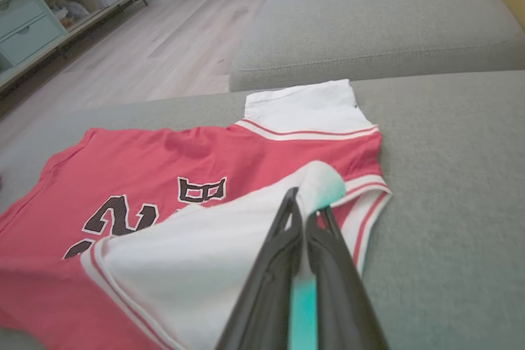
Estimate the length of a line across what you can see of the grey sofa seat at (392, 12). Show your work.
Physical size: about 50.5 cm
Edges: (253, 23), (504, 4)
Size in the image = sqrt((504 - 253)^2 + (23 - 4)^2) = 252 px
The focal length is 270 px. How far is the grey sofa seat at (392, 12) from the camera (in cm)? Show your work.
Depth = focal length * physical size / size in the image = 270 * 50.5 / 252 = 54.1 cm
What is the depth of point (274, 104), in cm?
32.3
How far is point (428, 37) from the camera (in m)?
0.445
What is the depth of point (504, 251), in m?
0.174
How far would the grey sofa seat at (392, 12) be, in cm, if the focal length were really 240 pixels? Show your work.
Depth = focal length * physical size / size in the image = 240 * 50.5 / 252 = 48.1 cm
